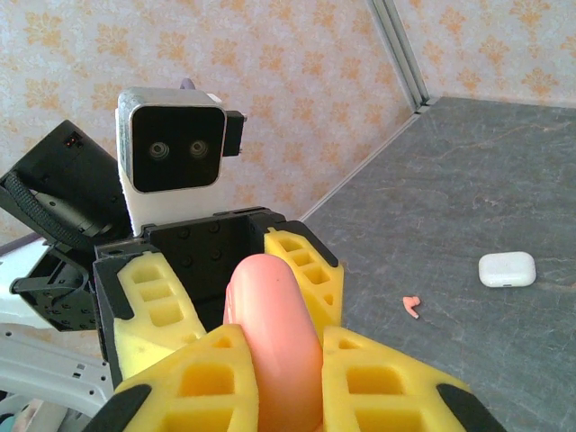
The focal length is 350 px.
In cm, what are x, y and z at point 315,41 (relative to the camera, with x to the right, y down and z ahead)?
(4.9, -35.1, 71.7)

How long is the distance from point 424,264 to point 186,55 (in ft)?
1.761

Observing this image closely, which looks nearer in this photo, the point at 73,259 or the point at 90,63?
the point at 73,259

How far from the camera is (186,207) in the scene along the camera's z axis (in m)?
0.180

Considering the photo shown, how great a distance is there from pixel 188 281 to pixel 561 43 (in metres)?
0.636

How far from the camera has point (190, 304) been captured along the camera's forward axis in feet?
0.410

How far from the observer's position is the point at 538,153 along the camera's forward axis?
534 mm

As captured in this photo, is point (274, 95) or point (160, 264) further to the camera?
point (274, 95)

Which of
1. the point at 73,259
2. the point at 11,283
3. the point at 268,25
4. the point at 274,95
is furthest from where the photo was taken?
the point at 274,95

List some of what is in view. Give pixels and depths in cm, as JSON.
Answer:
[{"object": "white pebble-shaped case", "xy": [507, 268], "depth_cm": 41.9}]

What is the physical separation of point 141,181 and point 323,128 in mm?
678

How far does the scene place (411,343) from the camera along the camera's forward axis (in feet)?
1.449

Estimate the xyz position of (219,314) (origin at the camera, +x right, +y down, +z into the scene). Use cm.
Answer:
(-3.9, 5.5, 19.0)

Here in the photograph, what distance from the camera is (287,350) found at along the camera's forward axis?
8.0cm

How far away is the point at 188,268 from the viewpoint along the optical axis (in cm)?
17.9

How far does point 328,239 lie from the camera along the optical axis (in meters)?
0.663

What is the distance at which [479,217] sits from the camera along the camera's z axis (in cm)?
51.4

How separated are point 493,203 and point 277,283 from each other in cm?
51.5
